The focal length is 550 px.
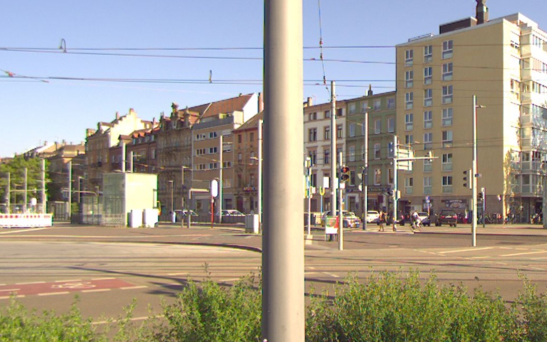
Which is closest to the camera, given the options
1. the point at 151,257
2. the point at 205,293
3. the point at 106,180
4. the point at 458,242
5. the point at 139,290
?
the point at 205,293

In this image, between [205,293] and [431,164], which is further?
[431,164]

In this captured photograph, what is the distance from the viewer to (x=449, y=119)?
6518cm

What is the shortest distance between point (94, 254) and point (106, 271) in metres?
4.93

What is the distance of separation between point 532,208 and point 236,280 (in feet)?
227

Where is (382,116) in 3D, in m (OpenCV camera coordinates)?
(14.90, -7.18, 73.68)

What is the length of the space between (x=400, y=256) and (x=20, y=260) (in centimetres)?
1084

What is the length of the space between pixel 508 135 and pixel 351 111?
932 inches

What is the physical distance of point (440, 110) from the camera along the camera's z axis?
6679cm

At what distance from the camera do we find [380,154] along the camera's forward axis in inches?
2899

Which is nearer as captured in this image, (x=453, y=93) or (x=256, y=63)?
(x=256, y=63)

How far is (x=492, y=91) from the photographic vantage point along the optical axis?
60.9 meters

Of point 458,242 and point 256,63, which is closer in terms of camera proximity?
point 256,63

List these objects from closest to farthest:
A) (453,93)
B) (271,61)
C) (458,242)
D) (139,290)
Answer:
(271,61)
(139,290)
(458,242)
(453,93)

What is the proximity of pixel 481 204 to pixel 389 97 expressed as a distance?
21.4 m

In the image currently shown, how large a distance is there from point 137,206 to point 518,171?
43.7 metres

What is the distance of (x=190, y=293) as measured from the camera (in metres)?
9.90

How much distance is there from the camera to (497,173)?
59.9m

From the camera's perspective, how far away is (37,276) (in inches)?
488

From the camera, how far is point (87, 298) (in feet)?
31.3

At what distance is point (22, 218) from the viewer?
48234 millimetres

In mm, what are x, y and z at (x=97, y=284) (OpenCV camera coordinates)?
(-3314, 2111, 11059)

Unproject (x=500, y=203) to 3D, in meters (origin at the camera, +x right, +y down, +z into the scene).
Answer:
(25.99, 3.52, 59.56)
